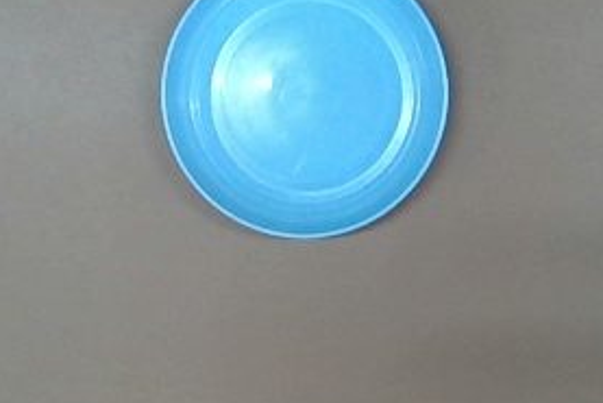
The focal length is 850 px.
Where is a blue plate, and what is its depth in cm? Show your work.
Pixel: (303, 77)
Edge pixels: (162, 92), (447, 92)
Span in the image = 447 − 162 = 285 px
Actual span ≈ 19.9 cm
Distance from the camera = focal length × actual span / span in the image = 850 × 19.9 / 285 = 59.4 cm
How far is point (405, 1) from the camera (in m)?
0.576
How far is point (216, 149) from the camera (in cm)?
60.5
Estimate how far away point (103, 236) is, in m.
0.626
